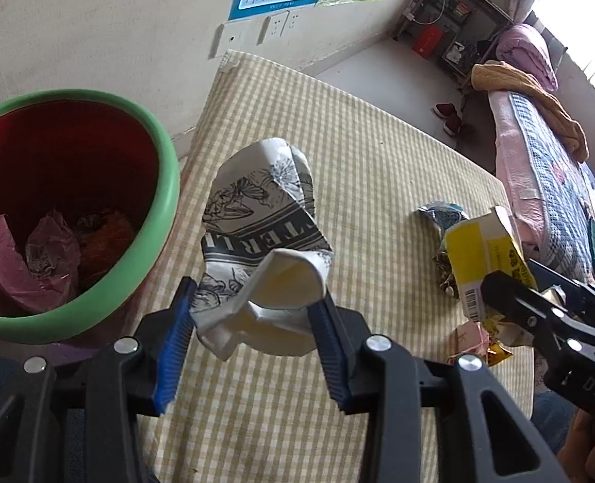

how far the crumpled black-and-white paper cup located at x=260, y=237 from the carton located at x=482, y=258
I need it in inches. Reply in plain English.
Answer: Roughly 4.7 inches.
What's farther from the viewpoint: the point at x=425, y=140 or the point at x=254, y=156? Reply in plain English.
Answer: The point at x=425, y=140 is further.
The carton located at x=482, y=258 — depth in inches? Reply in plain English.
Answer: Roughly 5.9 inches from the viewpoint.
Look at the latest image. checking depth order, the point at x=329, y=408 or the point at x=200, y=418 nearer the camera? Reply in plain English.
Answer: That would be the point at x=200, y=418.
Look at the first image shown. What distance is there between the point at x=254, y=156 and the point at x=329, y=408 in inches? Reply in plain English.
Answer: It comes to 8.4 inches.
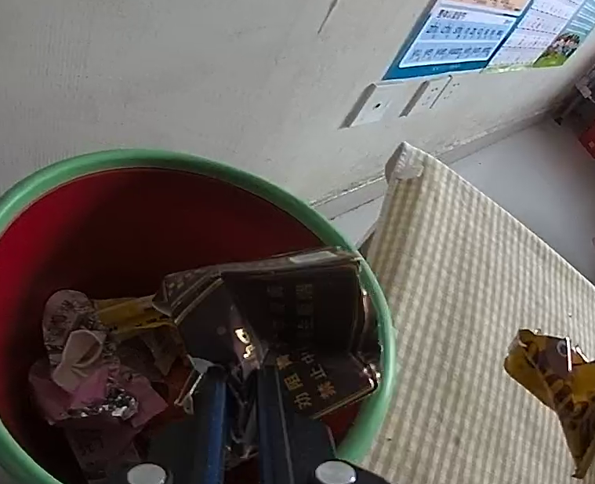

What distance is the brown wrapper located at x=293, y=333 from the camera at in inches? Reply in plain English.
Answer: The camera is 5.1 inches from the brown wrapper located at x=293, y=333.
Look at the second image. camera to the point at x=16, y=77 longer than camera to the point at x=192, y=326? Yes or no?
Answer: yes
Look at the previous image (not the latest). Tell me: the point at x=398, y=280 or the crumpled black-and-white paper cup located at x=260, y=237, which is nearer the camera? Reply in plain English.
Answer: The crumpled black-and-white paper cup located at x=260, y=237 is in front.
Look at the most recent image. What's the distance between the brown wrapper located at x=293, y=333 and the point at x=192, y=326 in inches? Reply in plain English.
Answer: I get 1.1 inches.
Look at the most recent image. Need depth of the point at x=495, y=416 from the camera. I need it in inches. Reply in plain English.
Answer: I'd say 13.2 inches.
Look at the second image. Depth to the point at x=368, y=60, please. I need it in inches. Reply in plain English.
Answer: Looks like 23.5 inches.
